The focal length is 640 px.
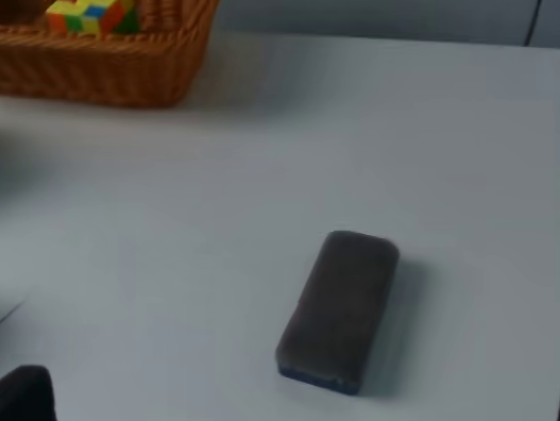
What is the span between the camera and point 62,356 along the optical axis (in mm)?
421

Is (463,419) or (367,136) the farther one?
(367,136)

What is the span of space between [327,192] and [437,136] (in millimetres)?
112

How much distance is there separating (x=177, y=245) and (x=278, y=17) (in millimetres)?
337

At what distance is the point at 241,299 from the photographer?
442 mm

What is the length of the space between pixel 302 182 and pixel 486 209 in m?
0.142

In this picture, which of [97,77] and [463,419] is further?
[97,77]

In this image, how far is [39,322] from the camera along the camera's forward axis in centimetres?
44.0

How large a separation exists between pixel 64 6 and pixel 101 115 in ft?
0.361

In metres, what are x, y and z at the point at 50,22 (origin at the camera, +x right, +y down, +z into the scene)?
(-0.213, -0.174, 0.604)

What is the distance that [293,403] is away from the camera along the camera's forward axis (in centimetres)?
38.9

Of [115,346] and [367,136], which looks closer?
[115,346]

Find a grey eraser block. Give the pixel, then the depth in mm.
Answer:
(338, 307), 402 mm

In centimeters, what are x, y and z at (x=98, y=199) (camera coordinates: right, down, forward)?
(-14.5, -0.9, 51.4)

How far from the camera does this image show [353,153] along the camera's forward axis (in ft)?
1.748

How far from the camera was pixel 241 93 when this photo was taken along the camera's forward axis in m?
0.596

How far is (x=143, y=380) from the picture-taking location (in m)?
0.406

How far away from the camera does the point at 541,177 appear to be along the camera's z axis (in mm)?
504

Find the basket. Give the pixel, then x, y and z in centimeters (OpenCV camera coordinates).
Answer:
(90, 68), at (-15.8, -11.8, 54.0)
